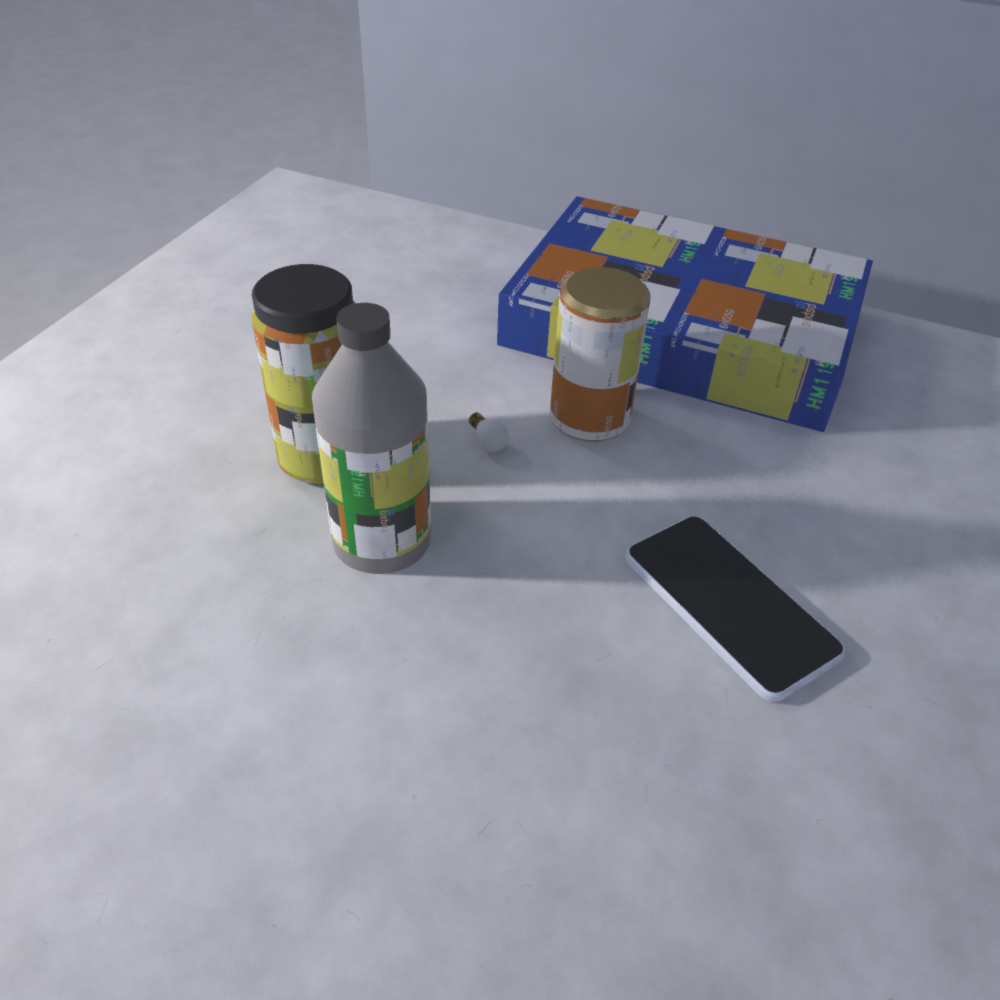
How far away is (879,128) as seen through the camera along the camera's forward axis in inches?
39.37

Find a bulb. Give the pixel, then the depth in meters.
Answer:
(489, 432), 0.709 meters

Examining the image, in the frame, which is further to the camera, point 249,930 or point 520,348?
point 520,348

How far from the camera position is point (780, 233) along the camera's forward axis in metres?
1.118

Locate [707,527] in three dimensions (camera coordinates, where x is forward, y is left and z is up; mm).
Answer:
(662, -148, -20)

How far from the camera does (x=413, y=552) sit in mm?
632

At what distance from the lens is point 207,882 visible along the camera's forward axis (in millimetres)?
478

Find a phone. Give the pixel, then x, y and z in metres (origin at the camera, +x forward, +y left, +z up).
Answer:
[735, 608], at (0.609, -0.155, -0.071)

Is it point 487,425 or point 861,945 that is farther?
point 487,425

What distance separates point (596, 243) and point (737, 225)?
1.163 feet

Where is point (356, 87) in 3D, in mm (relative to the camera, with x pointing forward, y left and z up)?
(3227, 499, 1435)

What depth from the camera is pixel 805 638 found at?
0.593 meters

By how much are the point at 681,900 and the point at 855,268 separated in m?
0.596

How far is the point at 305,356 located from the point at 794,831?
410mm

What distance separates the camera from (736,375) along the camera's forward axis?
752 mm

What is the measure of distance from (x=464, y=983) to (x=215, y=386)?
0.513 meters

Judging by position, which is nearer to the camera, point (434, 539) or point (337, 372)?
point (337, 372)

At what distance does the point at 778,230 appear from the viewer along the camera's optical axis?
1.116 meters

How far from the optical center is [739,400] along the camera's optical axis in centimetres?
76.6
